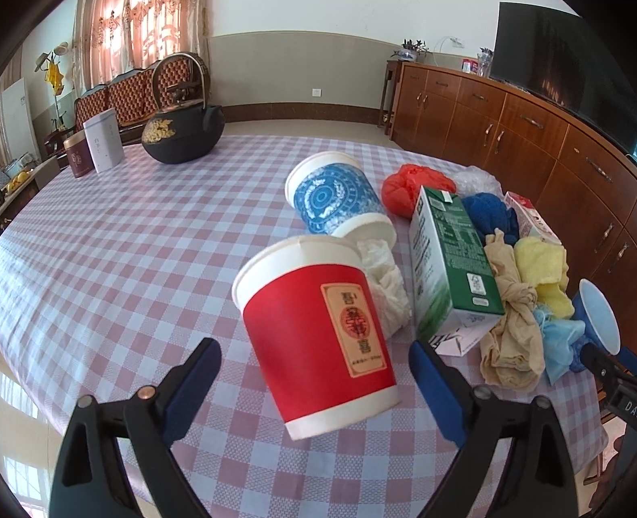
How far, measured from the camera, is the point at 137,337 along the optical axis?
0.134 meters

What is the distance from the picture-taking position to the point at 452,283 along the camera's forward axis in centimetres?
11.8

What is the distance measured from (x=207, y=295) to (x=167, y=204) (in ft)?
0.538

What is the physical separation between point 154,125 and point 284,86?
7.534 feet

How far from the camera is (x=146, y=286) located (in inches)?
6.55

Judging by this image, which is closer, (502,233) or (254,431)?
(254,431)

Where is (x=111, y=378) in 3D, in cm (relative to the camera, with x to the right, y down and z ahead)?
(-14.0, 7.8, 10.7)

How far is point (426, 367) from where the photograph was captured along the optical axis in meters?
0.087

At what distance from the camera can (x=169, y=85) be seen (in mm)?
1567

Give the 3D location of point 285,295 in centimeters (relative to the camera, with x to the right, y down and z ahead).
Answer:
(-1.4, 1.5, 10.2)

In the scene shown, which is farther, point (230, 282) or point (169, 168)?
point (169, 168)

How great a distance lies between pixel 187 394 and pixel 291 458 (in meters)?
0.068

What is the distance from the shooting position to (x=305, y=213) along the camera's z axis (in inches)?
7.43

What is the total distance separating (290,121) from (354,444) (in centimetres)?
260.8

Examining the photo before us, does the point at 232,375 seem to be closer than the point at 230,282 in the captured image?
Yes

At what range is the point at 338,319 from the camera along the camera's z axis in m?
0.094

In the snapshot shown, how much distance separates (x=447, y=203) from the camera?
0.606ft

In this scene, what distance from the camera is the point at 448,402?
2.59 inches

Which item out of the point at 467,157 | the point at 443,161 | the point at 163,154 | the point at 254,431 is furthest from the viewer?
the point at 467,157

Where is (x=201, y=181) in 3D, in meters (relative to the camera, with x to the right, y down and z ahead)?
(-0.156, -0.106, 0.294)

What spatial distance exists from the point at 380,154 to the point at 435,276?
12.60 inches

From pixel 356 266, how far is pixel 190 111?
1.163 ft

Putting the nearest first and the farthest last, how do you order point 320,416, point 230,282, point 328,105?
point 320,416, point 230,282, point 328,105
